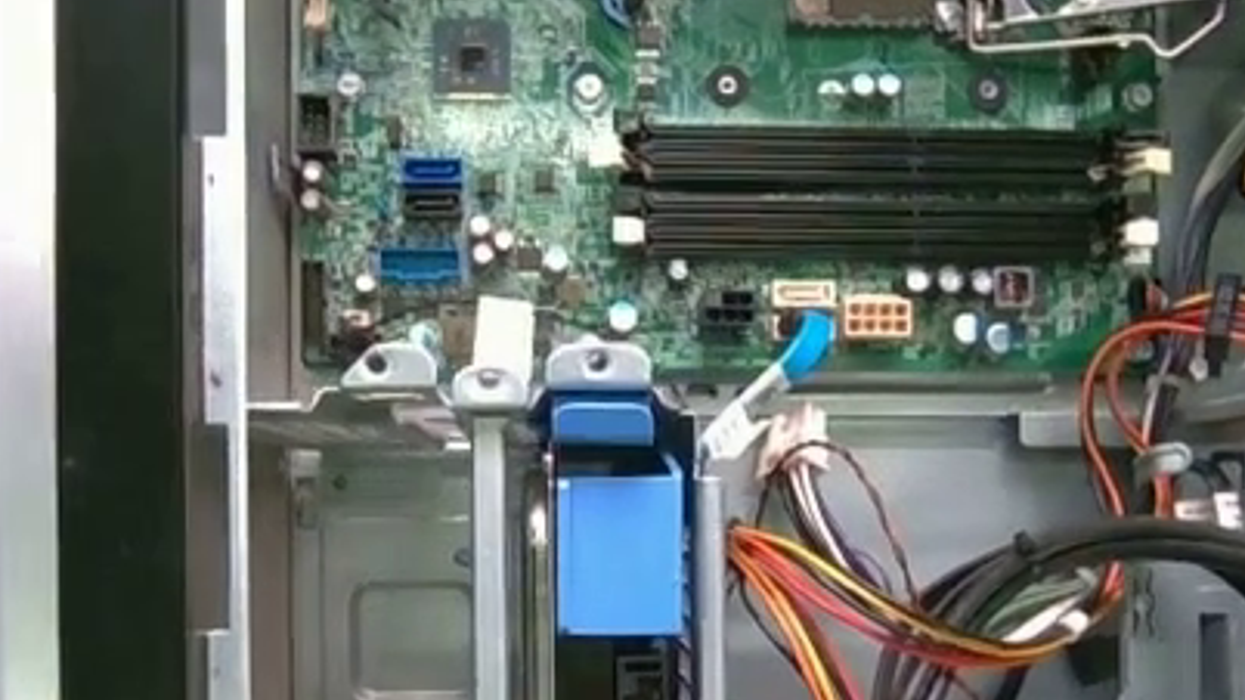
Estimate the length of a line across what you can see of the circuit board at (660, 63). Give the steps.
Physical span ≈ 24.1 cm
Opposite edges: (301, 63), (1150, 63)
Apparent span = 1150 − 301 = 849 px
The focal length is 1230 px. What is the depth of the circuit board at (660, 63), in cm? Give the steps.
Distance = focal length × physical span ÷ apparent span = 1230 × 24.1 ÷ 849 = 34.9 cm
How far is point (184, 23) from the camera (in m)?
0.186
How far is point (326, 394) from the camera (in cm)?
20.3
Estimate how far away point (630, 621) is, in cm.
20.2
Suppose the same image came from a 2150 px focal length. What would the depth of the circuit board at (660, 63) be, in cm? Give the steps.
Distance = focal length × physical span ÷ apparent span = 2150 × 24.1 ÷ 849 = 61.0 cm
